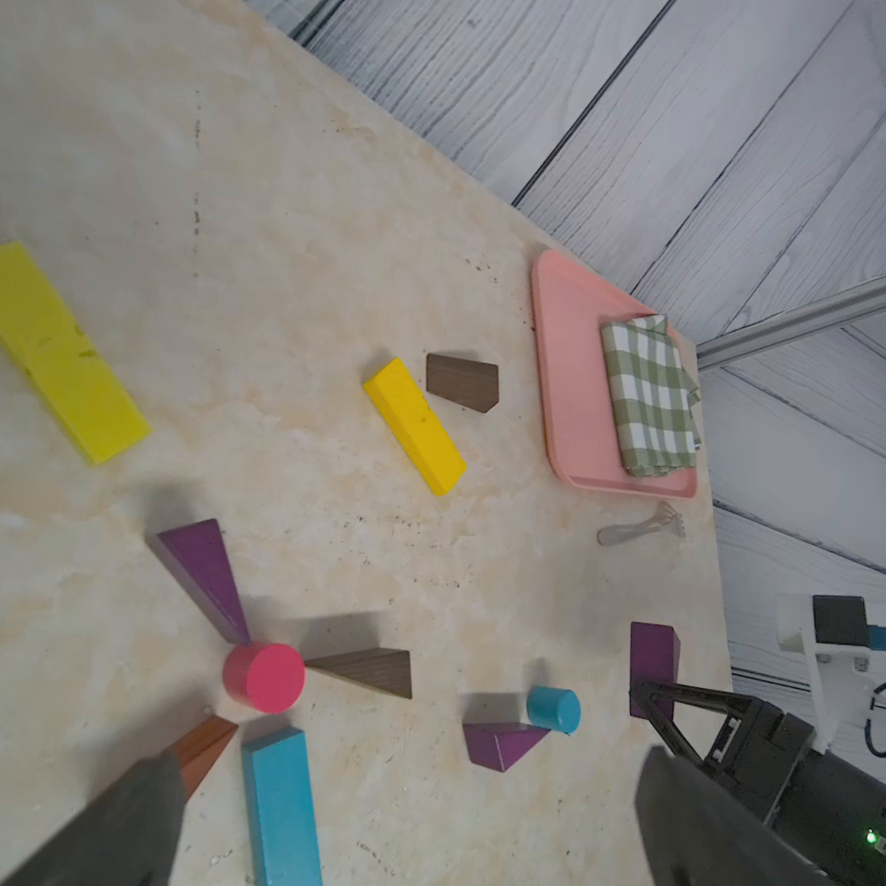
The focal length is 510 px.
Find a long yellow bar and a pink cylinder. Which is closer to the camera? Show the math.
Long yellow bar: pixel (0, 280), depth ≈ 20.9 cm
Pink cylinder: pixel (264, 674), depth ≈ 23.9 cm
Compare the depths: 20.9 < 23.9
Closer to the camera: long yellow bar
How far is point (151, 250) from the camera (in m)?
0.264
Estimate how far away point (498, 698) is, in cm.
37.9
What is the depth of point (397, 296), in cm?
37.5
